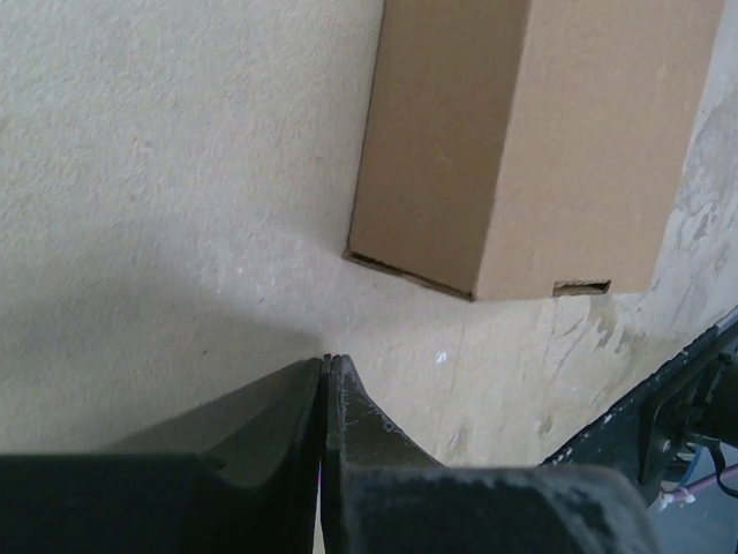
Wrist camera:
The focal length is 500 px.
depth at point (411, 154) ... 12.3 cm
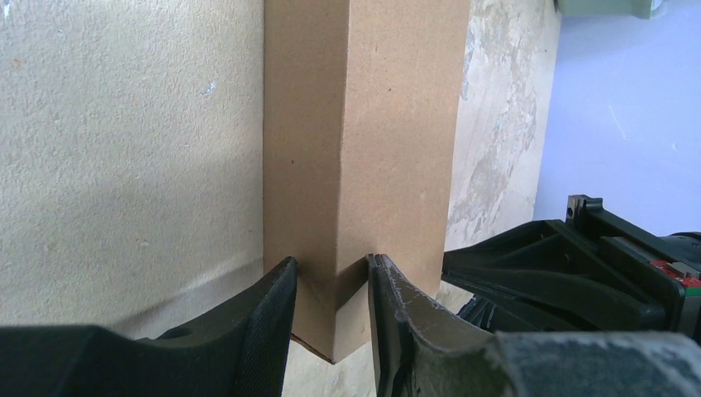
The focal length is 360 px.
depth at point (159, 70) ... 12.0 cm
